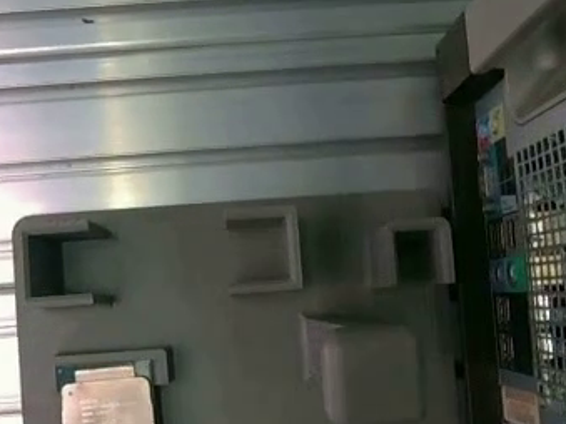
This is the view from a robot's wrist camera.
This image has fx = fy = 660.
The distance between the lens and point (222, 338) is 33 cm.
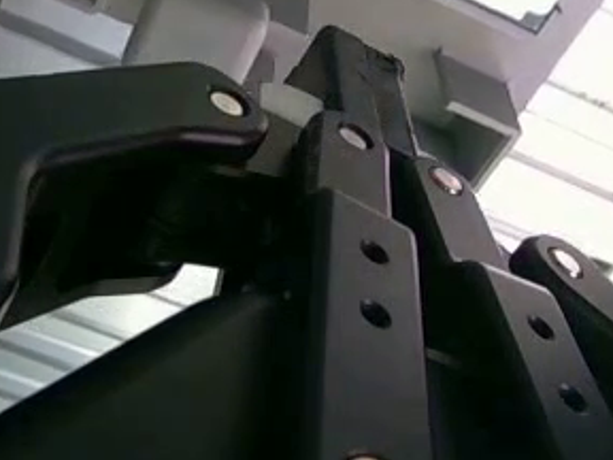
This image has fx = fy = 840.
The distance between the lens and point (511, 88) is 36 cm.
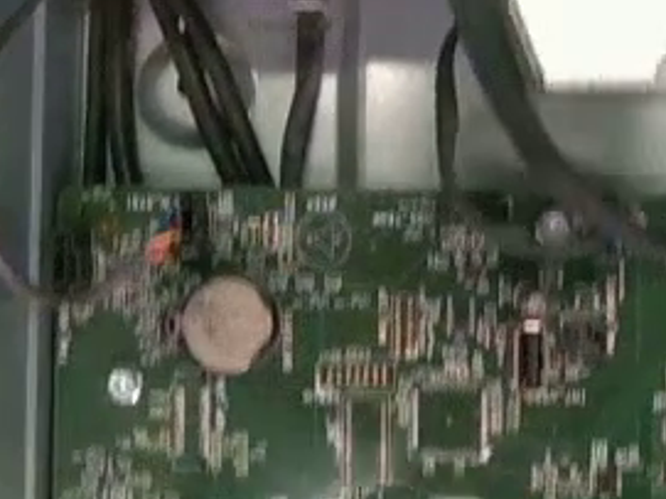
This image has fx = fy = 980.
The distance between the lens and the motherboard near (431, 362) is 22 cm.
